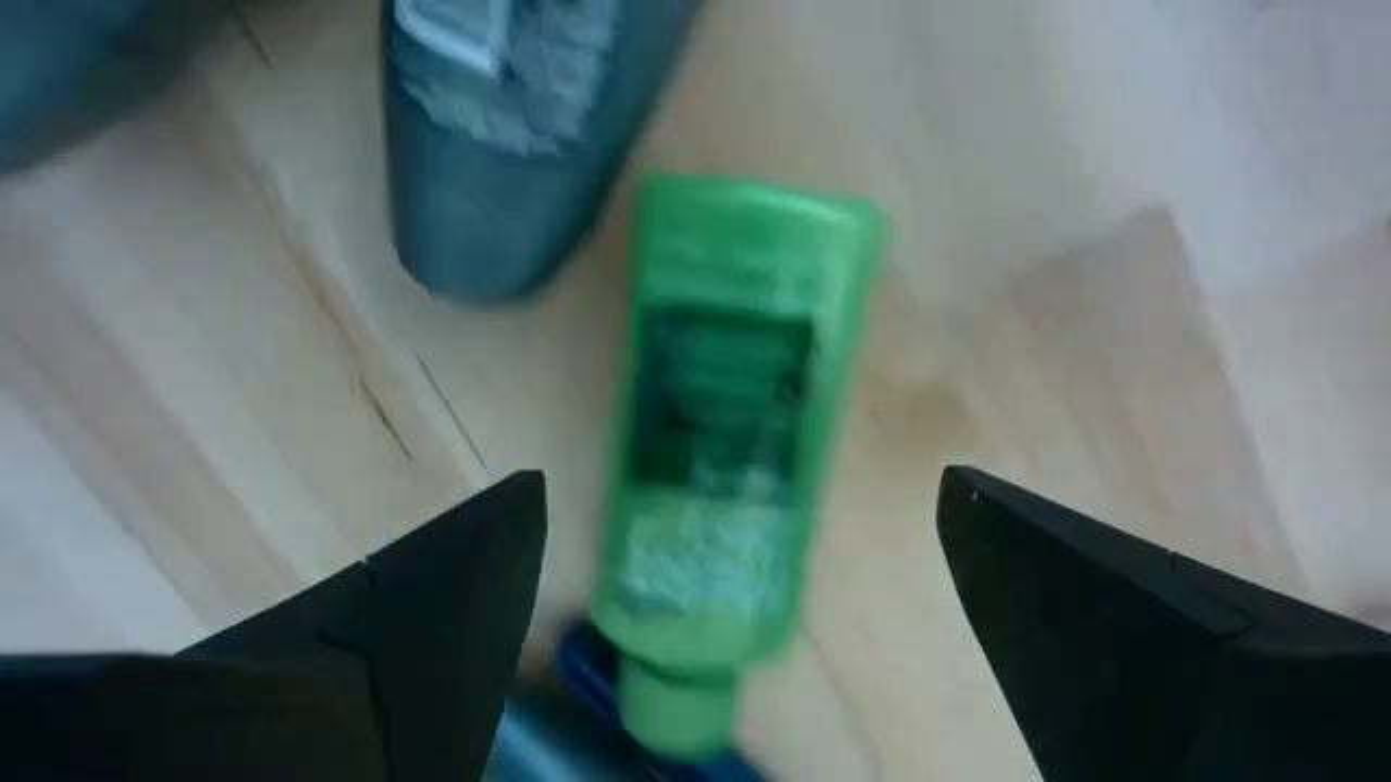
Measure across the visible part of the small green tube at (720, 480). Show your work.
True size ≈ 3.2 cm
Edge pixels: (615, 463), (818, 497)
Apparent size = sqrt((818 - 615)^2 + (497 - 463)^2) = 206 px
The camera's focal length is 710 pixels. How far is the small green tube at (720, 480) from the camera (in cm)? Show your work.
Depth = focal length * true size / apparent size = 710 * 3.2 / 206 = 11.0 cm
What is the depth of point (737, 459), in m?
0.106
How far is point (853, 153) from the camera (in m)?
0.118
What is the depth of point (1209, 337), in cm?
12.3
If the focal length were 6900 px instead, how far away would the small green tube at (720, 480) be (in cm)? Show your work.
Depth = focal length * true size / apparent size = 6900 * 3.2 / 206 = 107.2 cm
